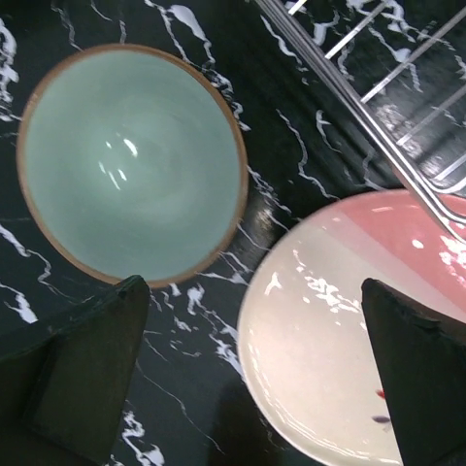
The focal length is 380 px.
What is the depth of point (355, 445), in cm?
27.5
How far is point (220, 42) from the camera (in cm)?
22.6
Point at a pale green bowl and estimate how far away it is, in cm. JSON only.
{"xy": [131, 159], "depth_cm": 21.8}
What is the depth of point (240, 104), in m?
0.234
